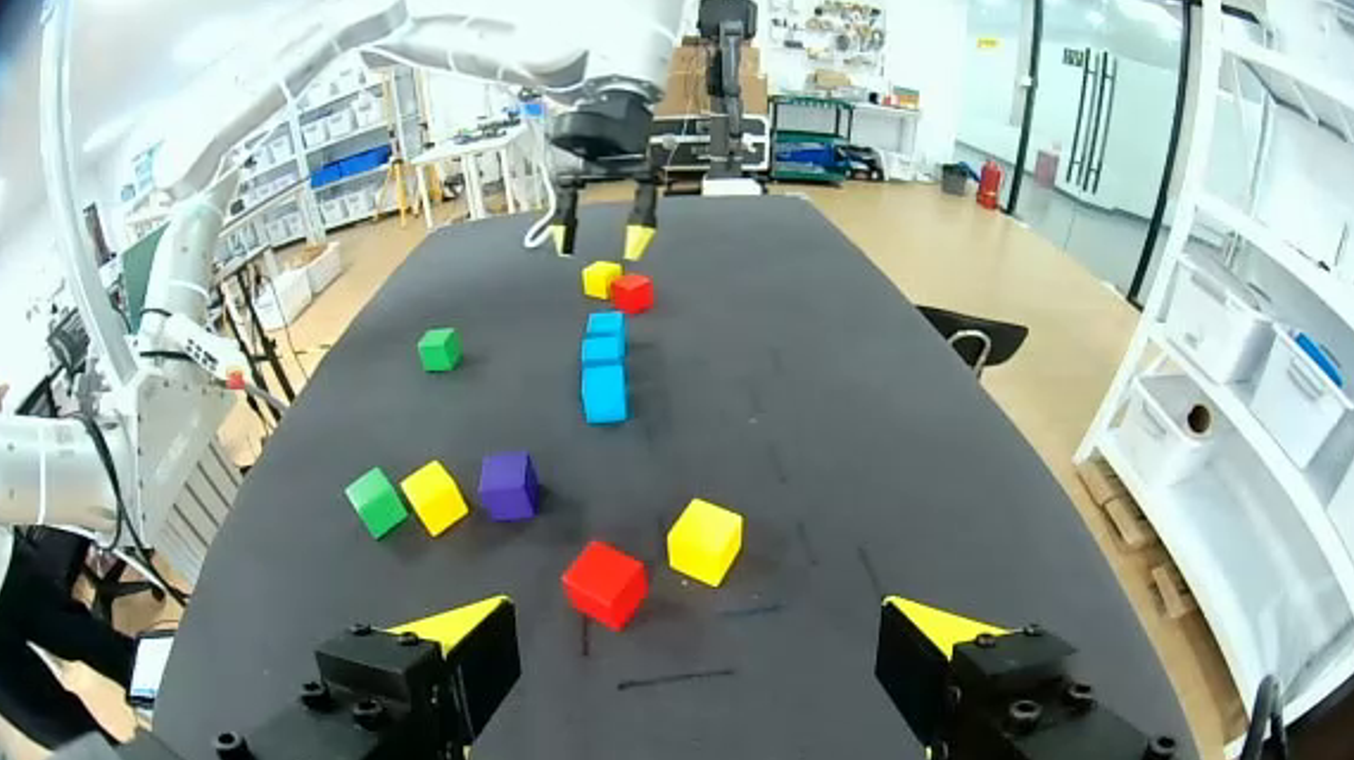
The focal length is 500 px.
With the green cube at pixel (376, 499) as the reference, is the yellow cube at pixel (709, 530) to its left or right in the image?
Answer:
right
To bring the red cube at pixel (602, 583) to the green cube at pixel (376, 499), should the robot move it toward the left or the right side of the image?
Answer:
left
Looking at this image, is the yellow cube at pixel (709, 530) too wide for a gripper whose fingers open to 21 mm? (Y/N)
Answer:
Y
